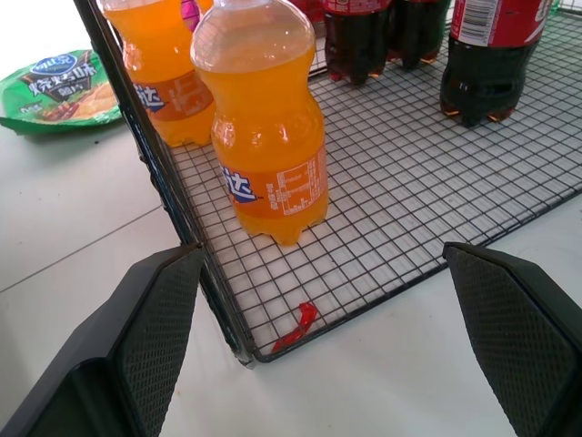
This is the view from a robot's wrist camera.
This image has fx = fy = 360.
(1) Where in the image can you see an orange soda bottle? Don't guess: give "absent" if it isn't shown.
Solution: (x=268, y=137)
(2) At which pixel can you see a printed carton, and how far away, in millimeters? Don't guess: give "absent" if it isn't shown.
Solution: absent
